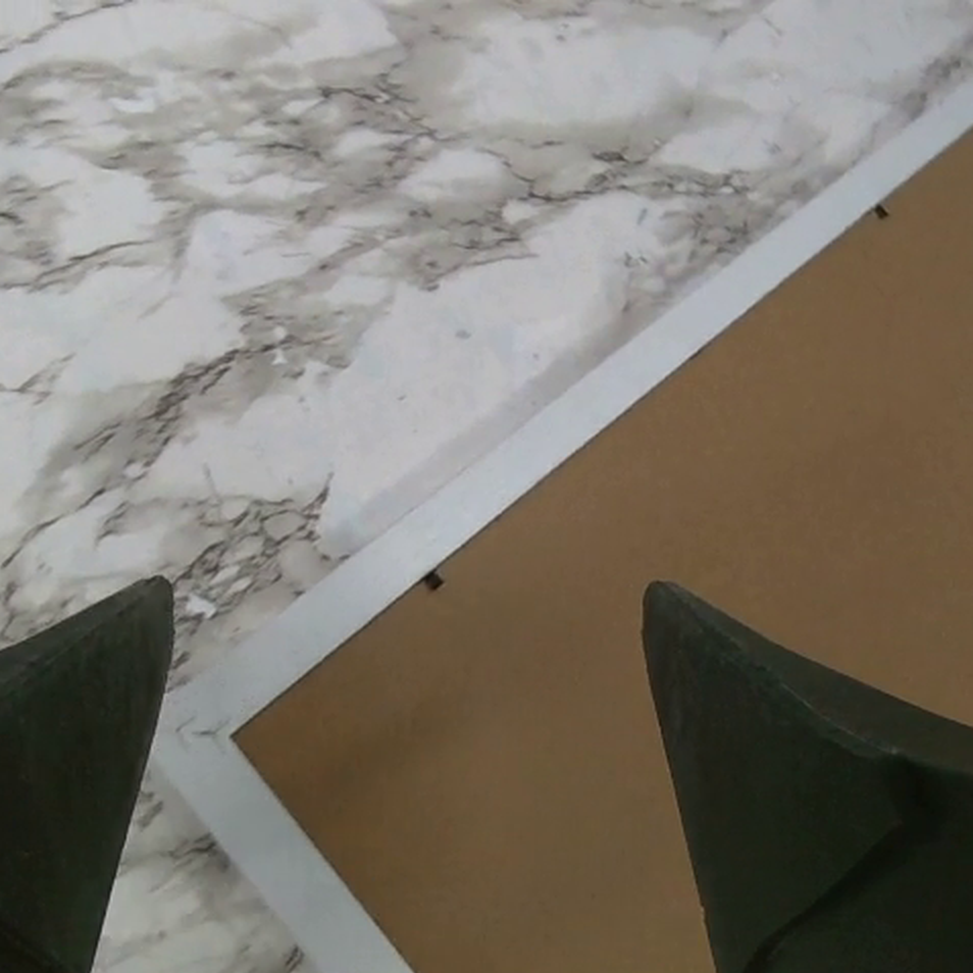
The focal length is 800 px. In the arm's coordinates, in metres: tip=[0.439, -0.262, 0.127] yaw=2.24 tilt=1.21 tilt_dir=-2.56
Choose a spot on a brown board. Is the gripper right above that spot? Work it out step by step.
Brown board: pixel (859, 474)
Going straight down, the gripper lands at: (348, 660)
Gap right in the picture ≈ 0.183 m
Gap up in the picture ≈ 0.072 m
Picture right, in the arm's axes = (cos(yaw), sin(yaw)) = (cos(2.24), sin(2.24)) = (-0.620, 0.784)
Picture up, in the arm's axes = (-sin(yaw), cos(yaw)) = (-0.784, -0.620)
Move = gap right × picture right + gap up × picture up = 0.183 × (-0.620, 0.784) + 0.072 × (-0.784, -0.620) = (-0.170, 0.099) m
Goal = tip + move = (0.439, -0.262) + (-0.170, 0.099) = (0.269, -0.163) m
Length of the move = √((-0.170)² + 0.099²) = 0.197 m
Lined up (within 0.02 m)? 0.197 ≥ 0.02, so no
